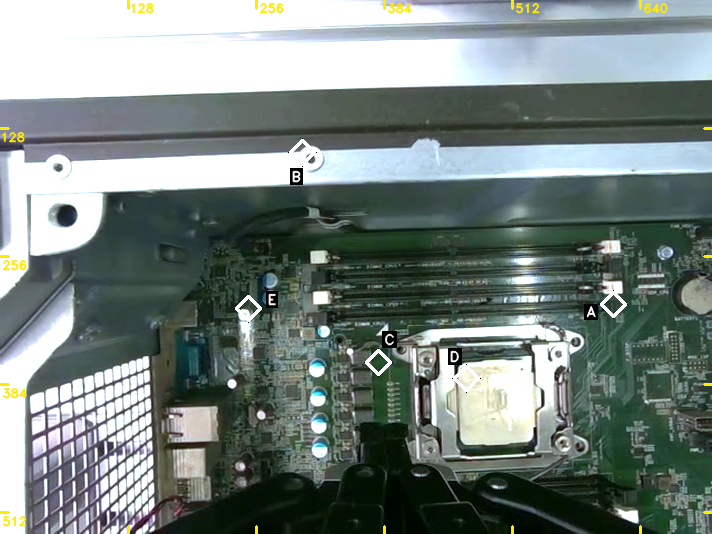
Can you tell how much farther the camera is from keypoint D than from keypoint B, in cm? About 14.0 centimetres
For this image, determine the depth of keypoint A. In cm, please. About 23.6 centimetres
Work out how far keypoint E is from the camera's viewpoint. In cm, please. About 23.3 centimetres
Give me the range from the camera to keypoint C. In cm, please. About 23.3 centimetres
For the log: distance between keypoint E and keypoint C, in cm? About 7.4 centimetres
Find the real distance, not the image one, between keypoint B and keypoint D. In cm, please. About 17.4 centimetres
